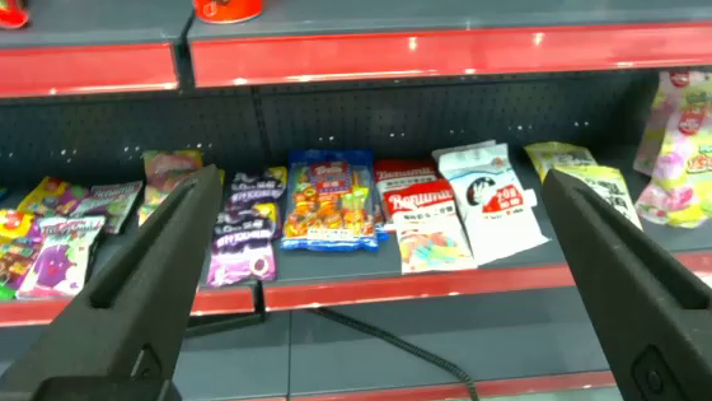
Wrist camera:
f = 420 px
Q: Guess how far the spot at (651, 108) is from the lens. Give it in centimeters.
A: Roughly 80.1 cm from the viewpoint.
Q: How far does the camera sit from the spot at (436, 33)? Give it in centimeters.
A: Looks like 38.3 cm.
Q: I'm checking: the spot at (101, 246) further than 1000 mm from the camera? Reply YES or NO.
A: NO
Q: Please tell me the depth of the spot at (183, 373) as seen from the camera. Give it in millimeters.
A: I'd say 946 mm.
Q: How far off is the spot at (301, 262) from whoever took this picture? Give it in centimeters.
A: Roughly 69.1 cm.
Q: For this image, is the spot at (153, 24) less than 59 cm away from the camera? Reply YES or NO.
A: YES
